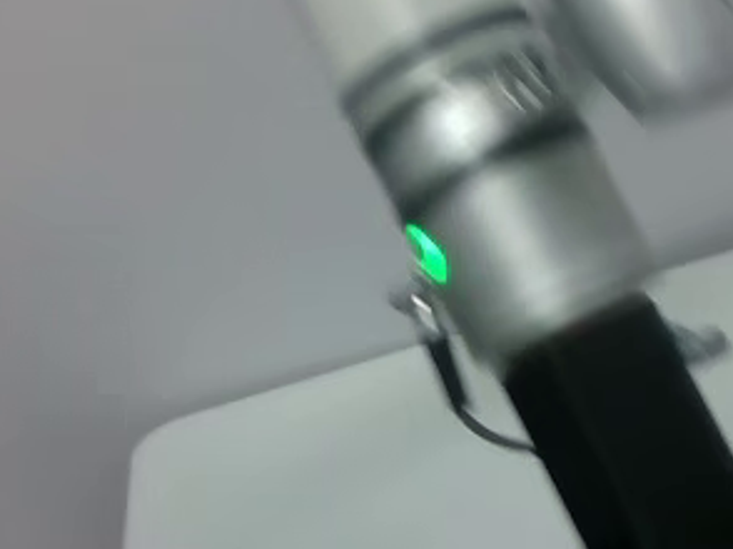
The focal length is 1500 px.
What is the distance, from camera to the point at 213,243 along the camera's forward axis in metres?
0.79

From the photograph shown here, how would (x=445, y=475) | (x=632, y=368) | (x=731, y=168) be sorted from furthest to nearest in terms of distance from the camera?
(x=731, y=168)
(x=445, y=475)
(x=632, y=368)

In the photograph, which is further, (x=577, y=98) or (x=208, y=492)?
(x=208, y=492)

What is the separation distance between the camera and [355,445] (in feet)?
2.44

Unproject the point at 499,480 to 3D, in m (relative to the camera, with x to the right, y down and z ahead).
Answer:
(0.060, 0.094, 0.680)

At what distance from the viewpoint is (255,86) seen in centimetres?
75.5

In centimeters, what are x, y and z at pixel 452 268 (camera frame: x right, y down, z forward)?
(2.2, -0.2, 39.3)

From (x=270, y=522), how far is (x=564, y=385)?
1.169 feet

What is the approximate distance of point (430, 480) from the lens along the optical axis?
698 mm

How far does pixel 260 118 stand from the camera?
76.4 centimetres

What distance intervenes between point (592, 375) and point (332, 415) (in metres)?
0.41

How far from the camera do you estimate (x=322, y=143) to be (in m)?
0.77

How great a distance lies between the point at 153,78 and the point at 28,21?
6.2cm

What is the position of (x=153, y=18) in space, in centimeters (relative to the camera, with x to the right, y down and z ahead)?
(-10.0, -12.0, 73.7)

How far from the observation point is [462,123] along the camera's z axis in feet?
1.27

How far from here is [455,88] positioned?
1.279ft

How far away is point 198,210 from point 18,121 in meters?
0.10

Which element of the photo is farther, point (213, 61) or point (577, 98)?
point (213, 61)

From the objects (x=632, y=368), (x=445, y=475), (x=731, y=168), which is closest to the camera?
(x=632, y=368)

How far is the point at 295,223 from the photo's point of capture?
0.79 m

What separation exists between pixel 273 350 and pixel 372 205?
101 millimetres

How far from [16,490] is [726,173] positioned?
43.1 centimetres

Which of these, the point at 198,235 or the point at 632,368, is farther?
the point at 198,235
